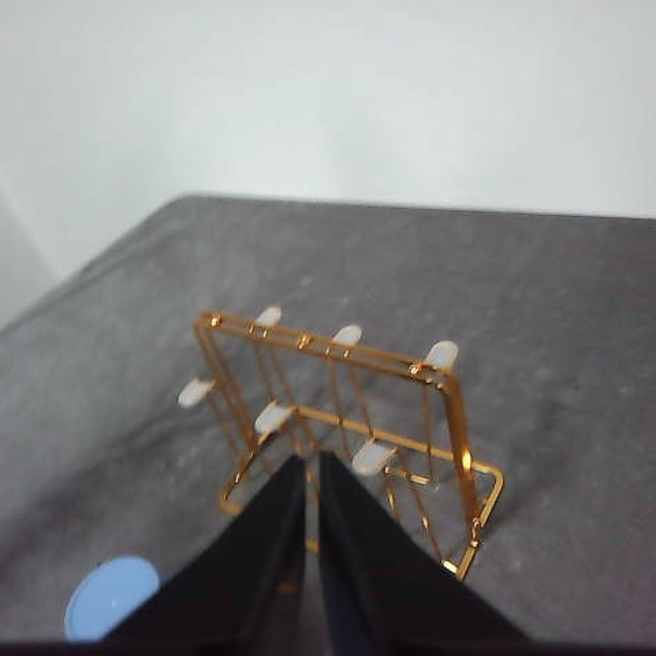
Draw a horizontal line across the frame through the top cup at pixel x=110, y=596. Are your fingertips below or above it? In the frame, the fingertips are above the top cup at pixel x=110, y=596.
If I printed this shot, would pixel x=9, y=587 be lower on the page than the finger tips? Yes.
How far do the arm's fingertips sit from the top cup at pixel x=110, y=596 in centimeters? The straight-line distance between the gripper tips and the top cup at pixel x=110, y=596 is 27.5 cm.
